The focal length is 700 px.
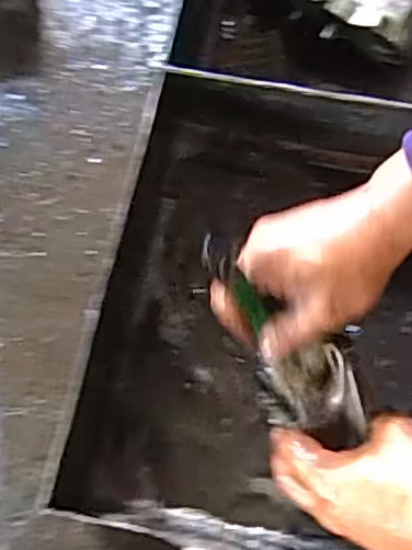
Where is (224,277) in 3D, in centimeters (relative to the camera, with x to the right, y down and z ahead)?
(1.2, 0.1, 43.8)

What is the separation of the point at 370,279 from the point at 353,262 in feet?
0.063

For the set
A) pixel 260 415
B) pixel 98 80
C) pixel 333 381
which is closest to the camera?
pixel 333 381

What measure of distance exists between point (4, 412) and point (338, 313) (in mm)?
341

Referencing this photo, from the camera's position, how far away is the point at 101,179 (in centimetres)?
68.5

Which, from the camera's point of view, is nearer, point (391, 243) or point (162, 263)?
point (391, 243)

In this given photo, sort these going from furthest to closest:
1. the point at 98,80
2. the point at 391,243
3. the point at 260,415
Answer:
the point at 98,80
the point at 260,415
the point at 391,243

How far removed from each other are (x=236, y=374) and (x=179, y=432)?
0.067 meters

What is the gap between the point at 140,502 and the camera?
1.977 feet

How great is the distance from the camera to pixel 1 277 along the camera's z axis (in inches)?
26.48

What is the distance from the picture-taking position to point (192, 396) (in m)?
0.620

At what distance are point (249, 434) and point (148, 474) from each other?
89 mm

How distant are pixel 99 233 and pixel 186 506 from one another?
0.253 metres

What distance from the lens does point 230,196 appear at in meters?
0.653

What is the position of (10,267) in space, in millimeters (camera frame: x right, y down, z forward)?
(-180, -8, 674)

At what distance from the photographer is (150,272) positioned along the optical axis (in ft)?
2.095

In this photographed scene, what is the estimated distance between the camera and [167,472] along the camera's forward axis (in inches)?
24.01

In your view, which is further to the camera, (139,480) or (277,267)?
(139,480)

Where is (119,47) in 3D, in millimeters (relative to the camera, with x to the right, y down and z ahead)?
(-88, -234, 715)

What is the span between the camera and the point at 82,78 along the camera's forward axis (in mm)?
708

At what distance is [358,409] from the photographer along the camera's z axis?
1.595 feet

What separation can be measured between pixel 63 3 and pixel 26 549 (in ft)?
1.709
